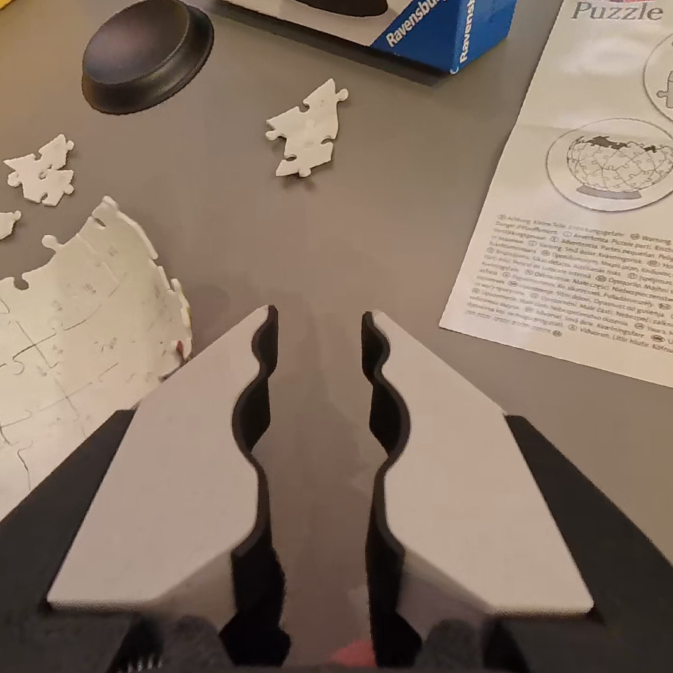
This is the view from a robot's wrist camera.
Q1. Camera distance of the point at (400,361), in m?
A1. 0.110m

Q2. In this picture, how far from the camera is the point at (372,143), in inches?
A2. 9.8in

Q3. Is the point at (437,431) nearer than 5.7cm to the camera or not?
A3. no

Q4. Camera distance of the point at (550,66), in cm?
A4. 24.1cm

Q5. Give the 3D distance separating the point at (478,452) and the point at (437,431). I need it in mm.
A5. 8mm

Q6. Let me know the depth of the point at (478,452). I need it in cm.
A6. 8.6cm

